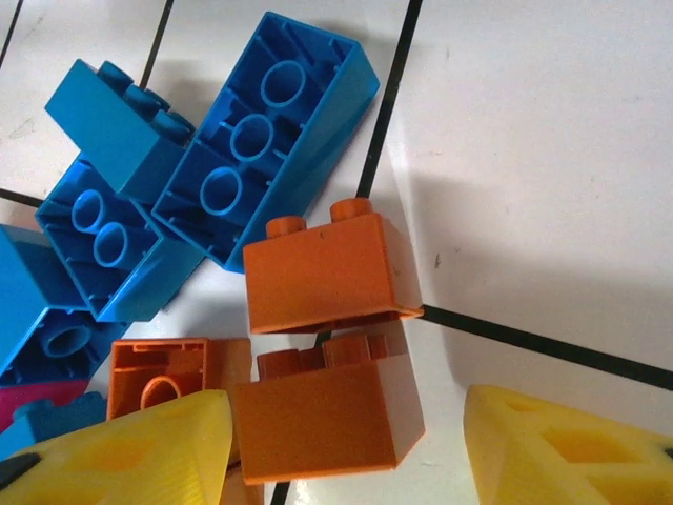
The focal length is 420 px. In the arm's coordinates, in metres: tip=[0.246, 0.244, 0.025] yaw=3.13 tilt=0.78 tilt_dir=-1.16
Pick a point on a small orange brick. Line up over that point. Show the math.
Small orange brick: pixel (327, 422)
Spot straight below the gripper: (345, 410)
Offset right in the picture ≈ 0.002 m
Offset up in the picture ≈ 0.000 m
Picture right, in the arm's axes = (cos(yaw), sin(yaw)) = (cos(3.13), sin(3.13)) = (-1.000, 0.012)
Picture up, in the arm's axes = (-sin(yaw), cos(yaw)) = (-0.012, -1.000)
Move = offset right × picture right + offset up × picture up = 0.002 × (-1.000, 0.012) + 0.000 × (-0.012, -1.000) = (-0.002, 0.000) m
New position = tip + move = (0.246, 0.244) + (-0.002, 0.000) = (0.244, 0.244) m
Distance to move = √((-0.002)² + 0.000²) = 0.002 m
Lined up to begin with (within 0.02 m)? 0.002 < 0.02, so yes
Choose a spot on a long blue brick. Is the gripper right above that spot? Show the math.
Long blue brick: pixel (268, 138)
Spot straight below the gripper: (345, 410)
Offset right in the picture ≈ -0.018 m
Offset up in the picture ≈ 0.068 m
Picture right, in the arm's axes = (cos(yaw), sin(yaw)) = (cos(3.13), sin(3.13)) = (-1.000, 0.012)
Picture up, in the arm's axes = (-sin(yaw), cos(yaw)) = (-0.012, -1.000)
Move = offset right × picture right + offset up × picture up = -0.018 × (-1.000, 0.012) + 0.068 × (-0.012, -1.000) = (0.017, -0.068) m
New position = tip + move = (0.246, 0.244) + (0.017, -0.068) = (0.263, 0.176) m
Distance to move = √(0.017² + (-0.068)²) = 0.070 m
Lined up (within 0.02 m)? 0.070 ≥ 0.02, so no
